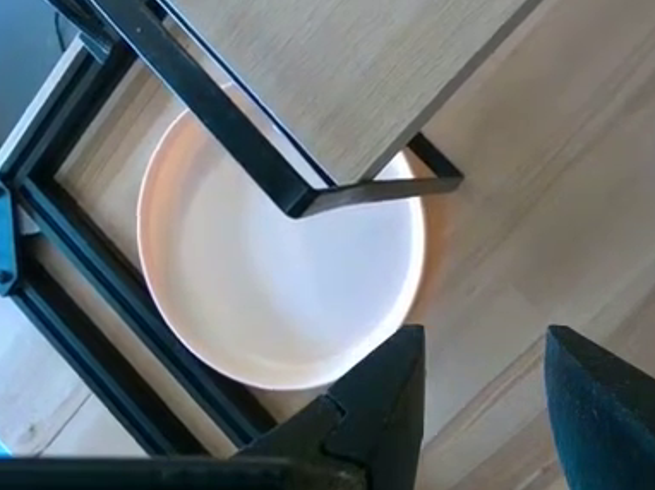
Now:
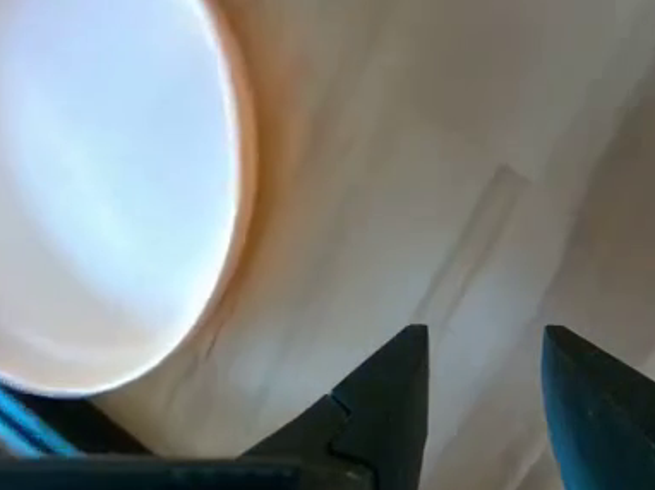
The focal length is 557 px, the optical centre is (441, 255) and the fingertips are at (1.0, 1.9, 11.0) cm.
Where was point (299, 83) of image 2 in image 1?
[454, 244]
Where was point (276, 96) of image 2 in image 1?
[439, 247]
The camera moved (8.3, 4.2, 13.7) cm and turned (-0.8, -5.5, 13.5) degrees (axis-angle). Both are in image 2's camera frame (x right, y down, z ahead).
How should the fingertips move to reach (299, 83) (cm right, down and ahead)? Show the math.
In image 1: (454, 244)
Lens distortion: small
Corrected for the turn = (454, 244) rotated by (0.8, 5.5, -13.5) degrees = (503, 227)
Parallax in x = 503 - 299 = 204 px
Pixels from centre = 503 - 441 = 62 px
Depth = (focal length * move right - pixels from centre * move ahead) / parallax = (557 * 8.3 - 62 * 13.7) / 204 = (4623.1 - 849.4) / 204 = 3773.7 / 204 = 18.5 cm
Right of the camera = (x - centre x) * depth / focal length = (299 - 441) * 18.5 / 557 = -4.7 cm
Down from the camera = (y - centre y) * depth / focal length = (83 - 255) * 18.5 / 557 = -5.7 cm
Offset = (right, down, depth) - fingertips = (-4.7, -5.7, 18.5) - (1.0, 1.9, 11.0) = (-5.7, -7.6, 7.5) cm
Would the fingertips close on that exact spot? no
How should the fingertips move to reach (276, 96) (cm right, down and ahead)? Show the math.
In image 1: (439, 247)
Lens distortion: small
Corrected for the turn = (439, 247) rotated by (0.8, 5.5, -13.5) degrees = (489, 234)
Parallax in x = 489 - 276 = 213 px
Pixels from centre = 489 - 441 = 48 px
Depth = (focal length * move right - pixels from centre * move ahead) / parallax = (557 * 8.3 - 48 * 13.7) / 213 = (4623.1 - 657.6) / 213 = 3965.5 / 213 = 18.6 cm
Right of the camera = (x - centre x) * depth / focal length = (276 - 441) * 18.6 / 557 = -5.5 cm
Down from the camera = (y - centre y) * depth / focal length = (96 - 255) * 18.6 / 557 = -5.3 cm
Offset = (right, down, depth) - fingertips = (-5.5, -5.3, 18.6) - (1.0, 1.9, 11.0) = (-6.5, -7.2, 7.6) cm
Would the fingertips close on that exact spot? no
